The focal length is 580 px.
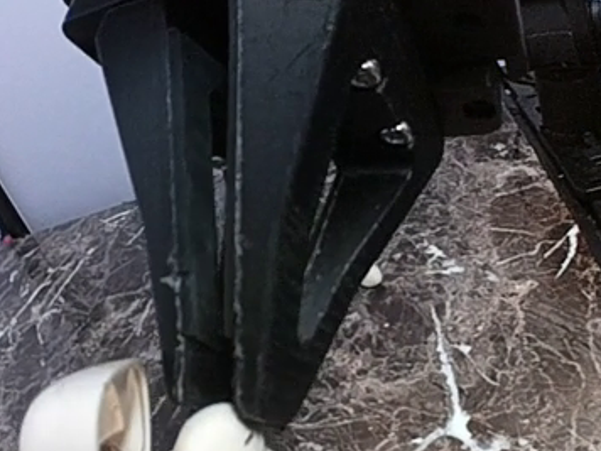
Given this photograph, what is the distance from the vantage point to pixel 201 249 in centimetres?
9.9

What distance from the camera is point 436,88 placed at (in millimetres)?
130

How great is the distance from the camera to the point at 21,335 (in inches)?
20.95

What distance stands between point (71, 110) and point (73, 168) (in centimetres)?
9.2

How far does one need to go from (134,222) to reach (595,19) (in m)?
0.531

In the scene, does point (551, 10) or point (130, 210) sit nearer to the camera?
point (551, 10)

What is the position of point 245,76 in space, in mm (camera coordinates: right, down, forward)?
(-8, -24, 91)

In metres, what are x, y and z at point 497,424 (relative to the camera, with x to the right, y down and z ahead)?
(0.108, 0.104, 0.287)

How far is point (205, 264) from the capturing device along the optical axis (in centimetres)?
10.0

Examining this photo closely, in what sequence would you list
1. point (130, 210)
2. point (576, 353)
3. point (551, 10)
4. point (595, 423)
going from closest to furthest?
point (595, 423) → point (576, 353) → point (551, 10) → point (130, 210)

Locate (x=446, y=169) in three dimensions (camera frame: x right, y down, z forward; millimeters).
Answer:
(135, -51, 522)

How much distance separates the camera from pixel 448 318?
367 millimetres

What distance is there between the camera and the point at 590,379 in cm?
28.7

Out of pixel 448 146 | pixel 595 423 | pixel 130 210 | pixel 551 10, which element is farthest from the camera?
pixel 130 210

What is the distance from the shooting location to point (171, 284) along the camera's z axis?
0.312 ft

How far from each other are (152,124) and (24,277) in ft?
2.090

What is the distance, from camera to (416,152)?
122mm

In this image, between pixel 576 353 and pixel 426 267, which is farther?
pixel 426 267

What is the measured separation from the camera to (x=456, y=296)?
0.380m

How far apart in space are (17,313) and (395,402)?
0.445 meters

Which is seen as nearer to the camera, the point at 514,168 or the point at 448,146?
the point at 514,168

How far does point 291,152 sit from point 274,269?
0.018 m
